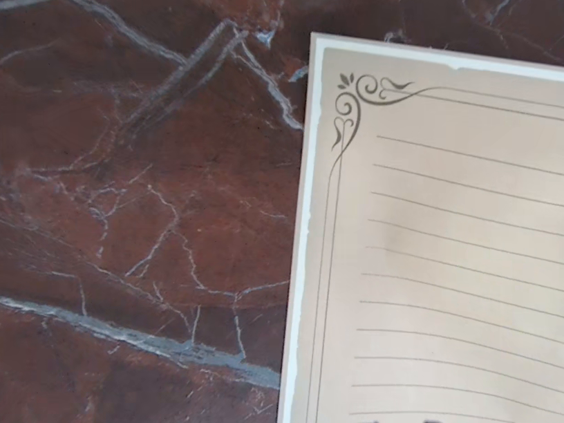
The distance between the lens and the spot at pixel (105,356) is 20.6 centimeters.
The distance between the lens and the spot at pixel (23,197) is 20.2 centimeters.
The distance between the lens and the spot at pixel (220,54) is 20.4 centimeters.
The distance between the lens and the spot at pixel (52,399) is 20.5 centimeters.
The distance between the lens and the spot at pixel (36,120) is 20.1 centimeters.
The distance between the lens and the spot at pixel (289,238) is 20.9 centimeters.
